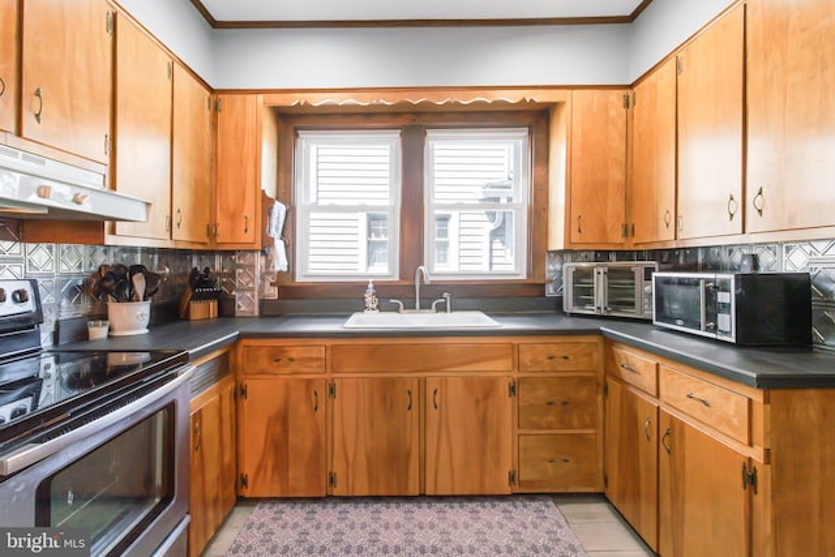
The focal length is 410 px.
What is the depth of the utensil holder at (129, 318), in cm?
190.7
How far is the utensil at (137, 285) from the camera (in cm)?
199.4
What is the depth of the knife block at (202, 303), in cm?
247.1
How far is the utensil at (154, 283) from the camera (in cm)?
207.0
